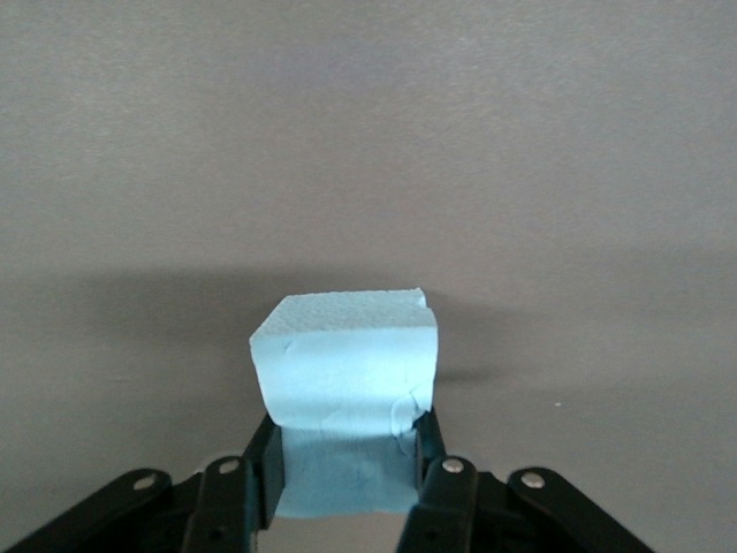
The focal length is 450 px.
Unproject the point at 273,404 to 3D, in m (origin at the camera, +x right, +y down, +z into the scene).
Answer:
(-0.030, 0.039, 0.137)

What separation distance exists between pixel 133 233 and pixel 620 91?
0.203 metres

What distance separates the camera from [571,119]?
0.176 metres

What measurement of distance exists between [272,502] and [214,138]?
13.3cm

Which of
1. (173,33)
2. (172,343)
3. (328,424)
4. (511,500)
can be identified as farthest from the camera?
(172,343)

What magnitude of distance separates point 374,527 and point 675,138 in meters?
0.216

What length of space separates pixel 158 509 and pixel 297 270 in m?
0.102

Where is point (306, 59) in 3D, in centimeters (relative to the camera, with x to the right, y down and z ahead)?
(-2.5, -8.3, 16.9)

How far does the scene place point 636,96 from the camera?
0.174 m

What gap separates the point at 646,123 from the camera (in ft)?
0.579

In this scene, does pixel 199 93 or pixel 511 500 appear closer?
pixel 511 500

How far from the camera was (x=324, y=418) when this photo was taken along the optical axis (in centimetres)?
13.8

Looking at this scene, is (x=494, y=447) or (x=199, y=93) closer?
(x=199, y=93)

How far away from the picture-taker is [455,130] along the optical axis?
0.576 feet

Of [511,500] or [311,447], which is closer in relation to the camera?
[511,500]

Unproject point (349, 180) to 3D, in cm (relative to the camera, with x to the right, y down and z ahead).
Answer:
(-0.9, -3.9, 17.9)

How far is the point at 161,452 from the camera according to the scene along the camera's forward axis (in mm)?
203

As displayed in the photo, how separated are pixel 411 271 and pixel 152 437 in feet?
0.456

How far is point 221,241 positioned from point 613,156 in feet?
0.535

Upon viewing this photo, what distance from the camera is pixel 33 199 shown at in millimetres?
178

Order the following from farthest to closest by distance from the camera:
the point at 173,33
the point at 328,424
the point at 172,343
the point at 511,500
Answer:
the point at 172,343 > the point at 173,33 > the point at 328,424 > the point at 511,500

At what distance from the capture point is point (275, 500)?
0.137 metres

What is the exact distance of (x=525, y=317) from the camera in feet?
0.631
